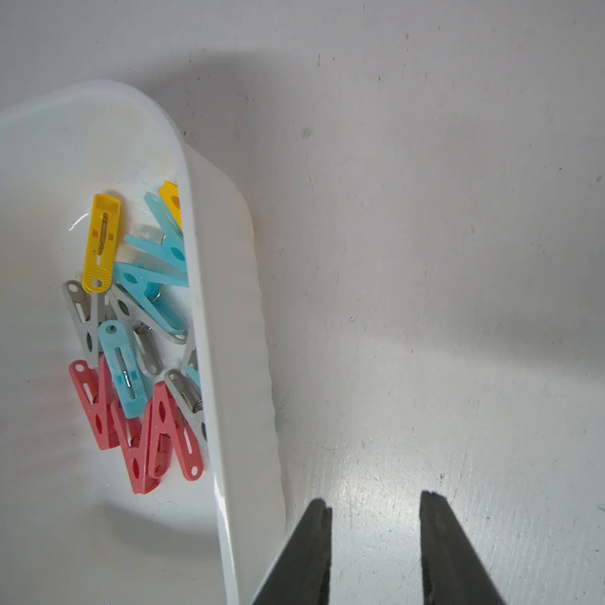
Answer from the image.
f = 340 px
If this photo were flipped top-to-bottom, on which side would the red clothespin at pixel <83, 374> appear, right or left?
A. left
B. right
A.
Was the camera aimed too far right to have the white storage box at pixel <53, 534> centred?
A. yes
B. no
A.
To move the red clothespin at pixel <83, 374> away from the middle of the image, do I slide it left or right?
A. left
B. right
A.
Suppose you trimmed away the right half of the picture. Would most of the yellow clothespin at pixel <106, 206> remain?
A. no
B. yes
B.
